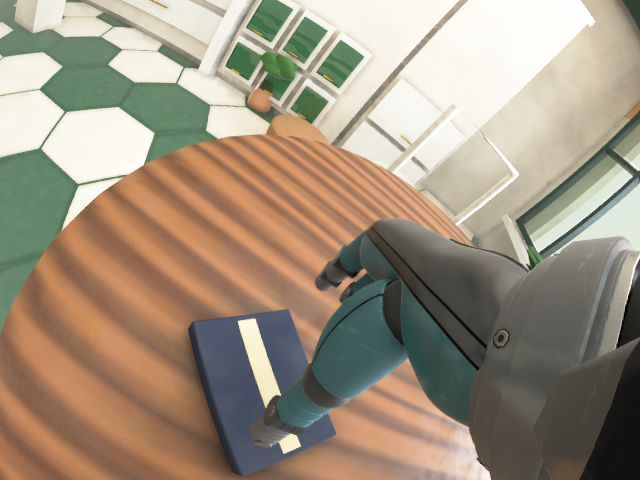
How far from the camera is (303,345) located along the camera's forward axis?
0.26 m

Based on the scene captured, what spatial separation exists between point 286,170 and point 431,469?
43.4 centimetres

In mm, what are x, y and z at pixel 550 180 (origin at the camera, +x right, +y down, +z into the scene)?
(2670, -689, 2593)

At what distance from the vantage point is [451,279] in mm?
68

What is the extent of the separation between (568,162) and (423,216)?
3.26 metres

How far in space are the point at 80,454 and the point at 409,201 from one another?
65.1 cm

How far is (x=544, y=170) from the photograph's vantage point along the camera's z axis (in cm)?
255.3

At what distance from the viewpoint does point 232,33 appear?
5.456 feet

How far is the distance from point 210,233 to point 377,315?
226 millimetres

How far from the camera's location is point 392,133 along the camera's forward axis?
1878 mm

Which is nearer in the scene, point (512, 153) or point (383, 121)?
point (383, 121)

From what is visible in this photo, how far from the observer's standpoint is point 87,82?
1.14 meters

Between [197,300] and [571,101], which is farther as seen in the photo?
[571,101]

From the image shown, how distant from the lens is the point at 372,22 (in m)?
1.46

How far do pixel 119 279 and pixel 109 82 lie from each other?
1814mm

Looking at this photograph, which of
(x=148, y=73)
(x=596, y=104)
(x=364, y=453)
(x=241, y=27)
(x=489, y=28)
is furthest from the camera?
(x=596, y=104)

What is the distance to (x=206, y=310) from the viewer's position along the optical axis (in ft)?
0.74

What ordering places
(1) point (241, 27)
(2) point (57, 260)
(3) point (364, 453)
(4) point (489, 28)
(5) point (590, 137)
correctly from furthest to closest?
(5) point (590, 137) > (1) point (241, 27) > (4) point (489, 28) > (3) point (364, 453) > (2) point (57, 260)

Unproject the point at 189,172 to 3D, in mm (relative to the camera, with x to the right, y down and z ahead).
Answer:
(-146, -76, 298)

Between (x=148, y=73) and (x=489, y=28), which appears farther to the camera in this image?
(x=148, y=73)

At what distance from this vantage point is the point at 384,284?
93 mm

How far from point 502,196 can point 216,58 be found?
10.540 feet

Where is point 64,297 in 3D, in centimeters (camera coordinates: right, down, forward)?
(-19.0, 4.3, 15.5)
